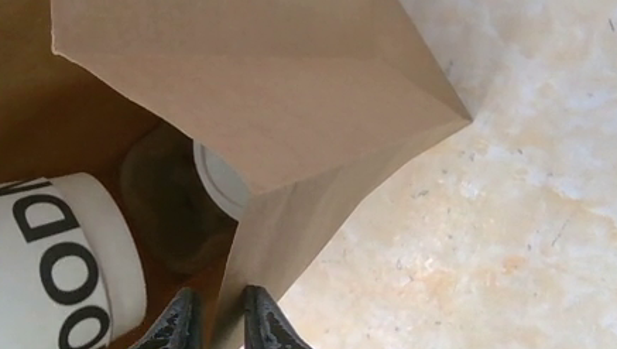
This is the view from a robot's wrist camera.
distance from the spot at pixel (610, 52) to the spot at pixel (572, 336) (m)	0.173
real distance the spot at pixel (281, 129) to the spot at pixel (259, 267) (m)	0.037
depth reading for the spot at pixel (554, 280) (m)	0.397
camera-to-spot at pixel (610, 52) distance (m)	0.375
